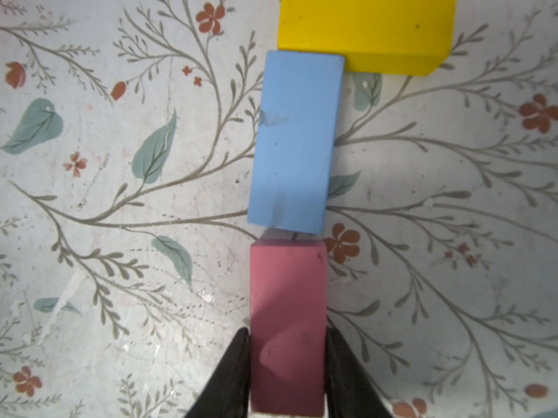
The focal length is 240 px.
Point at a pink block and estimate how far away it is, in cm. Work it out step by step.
Location: (287, 325)
Edge pixels: (250, 328), (326, 328)
Size in the image = 326 - 250 = 76 px
Physical size ≈ 2.8 cm
Distance = focal length · physical size / size in the image = 240 · 2.8 / 76 = 8.8 cm
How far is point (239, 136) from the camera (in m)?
0.103
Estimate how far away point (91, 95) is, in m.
0.108
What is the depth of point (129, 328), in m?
0.110
